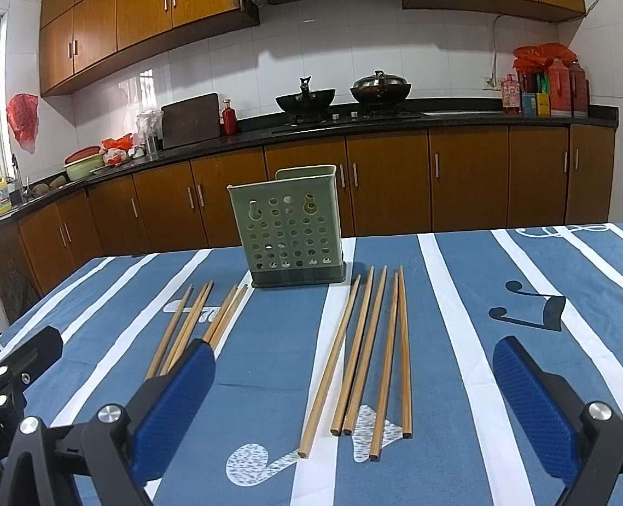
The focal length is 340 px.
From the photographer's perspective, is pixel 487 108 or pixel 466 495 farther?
pixel 487 108

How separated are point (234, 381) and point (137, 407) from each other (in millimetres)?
242

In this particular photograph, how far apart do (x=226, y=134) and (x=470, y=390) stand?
2.043 meters

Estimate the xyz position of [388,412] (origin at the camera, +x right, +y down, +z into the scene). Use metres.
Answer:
(0.058, 0.127, 0.240)

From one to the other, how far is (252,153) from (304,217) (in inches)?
48.07

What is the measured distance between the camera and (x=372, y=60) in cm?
178.2

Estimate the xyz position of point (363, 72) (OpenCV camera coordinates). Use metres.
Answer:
(0.288, -1.098, 1.819)

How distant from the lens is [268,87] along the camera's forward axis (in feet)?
6.274

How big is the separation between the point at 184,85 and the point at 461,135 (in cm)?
175.4

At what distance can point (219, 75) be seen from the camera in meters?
1.902

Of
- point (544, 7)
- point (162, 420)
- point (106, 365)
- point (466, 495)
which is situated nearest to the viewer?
point (162, 420)

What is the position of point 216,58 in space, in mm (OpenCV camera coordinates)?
(-650, -1240, 1859)

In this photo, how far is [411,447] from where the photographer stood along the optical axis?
0.206m

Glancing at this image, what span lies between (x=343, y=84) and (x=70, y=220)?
1793 millimetres

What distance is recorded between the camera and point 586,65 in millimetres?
1312

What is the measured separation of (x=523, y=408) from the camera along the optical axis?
7.8 cm

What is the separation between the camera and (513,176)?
4.704ft

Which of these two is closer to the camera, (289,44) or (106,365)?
(106,365)

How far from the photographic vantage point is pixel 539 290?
13.52 inches

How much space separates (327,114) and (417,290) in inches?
59.86

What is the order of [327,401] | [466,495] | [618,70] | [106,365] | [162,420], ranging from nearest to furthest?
1. [162,420]
2. [466,495]
3. [327,401]
4. [106,365]
5. [618,70]

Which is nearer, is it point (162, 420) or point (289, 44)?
point (162, 420)

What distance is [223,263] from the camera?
21.86 inches
